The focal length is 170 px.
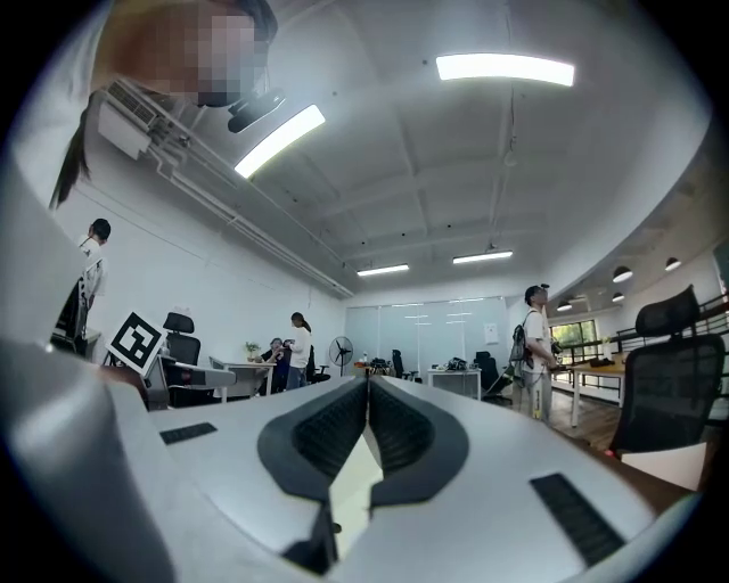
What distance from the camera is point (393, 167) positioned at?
2.375 metres

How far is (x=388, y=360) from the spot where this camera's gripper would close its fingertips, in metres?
4.462

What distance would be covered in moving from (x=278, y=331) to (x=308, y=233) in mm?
2279

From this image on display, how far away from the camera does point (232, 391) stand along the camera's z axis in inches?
84.86

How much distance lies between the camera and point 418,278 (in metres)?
4.619

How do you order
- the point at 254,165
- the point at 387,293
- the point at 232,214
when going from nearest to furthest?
the point at 254,165 < the point at 232,214 < the point at 387,293

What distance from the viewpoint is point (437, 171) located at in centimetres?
233.4

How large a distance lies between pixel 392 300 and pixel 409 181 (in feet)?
9.888

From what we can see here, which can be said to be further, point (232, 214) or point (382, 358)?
point (382, 358)

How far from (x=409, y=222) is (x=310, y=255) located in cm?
249.2

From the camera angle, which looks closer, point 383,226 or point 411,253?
point 383,226

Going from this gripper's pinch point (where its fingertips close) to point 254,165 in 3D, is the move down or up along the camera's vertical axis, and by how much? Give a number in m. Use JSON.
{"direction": "up", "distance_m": 1.401}

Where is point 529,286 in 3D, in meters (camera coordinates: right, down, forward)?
(3.965, -0.144, 3.344)

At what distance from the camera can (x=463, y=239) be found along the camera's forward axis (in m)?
3.443

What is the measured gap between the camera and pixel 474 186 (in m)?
2.464

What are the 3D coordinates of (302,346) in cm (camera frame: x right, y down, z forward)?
(-97.8, 80.4, 237.2)

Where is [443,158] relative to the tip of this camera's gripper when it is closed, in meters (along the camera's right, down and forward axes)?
(1.153, -2.102, 2.018)

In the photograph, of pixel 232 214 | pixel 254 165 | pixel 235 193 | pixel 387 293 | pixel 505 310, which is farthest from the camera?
pixel 387 293

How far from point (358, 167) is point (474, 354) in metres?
4.392

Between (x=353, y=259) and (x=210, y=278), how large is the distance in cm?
346.4

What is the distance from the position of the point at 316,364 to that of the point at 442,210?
4511 millimetres

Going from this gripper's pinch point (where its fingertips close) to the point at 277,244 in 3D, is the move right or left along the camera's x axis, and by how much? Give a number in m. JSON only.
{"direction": "left", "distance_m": 1.573}

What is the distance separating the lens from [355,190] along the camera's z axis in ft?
9.380

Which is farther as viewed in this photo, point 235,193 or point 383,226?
point 383,226

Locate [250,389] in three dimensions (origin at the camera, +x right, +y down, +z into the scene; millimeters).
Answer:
(-2089, 1722, 2425)

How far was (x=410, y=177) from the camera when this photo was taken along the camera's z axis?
2.494 meters

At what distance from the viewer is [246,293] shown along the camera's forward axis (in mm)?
2716
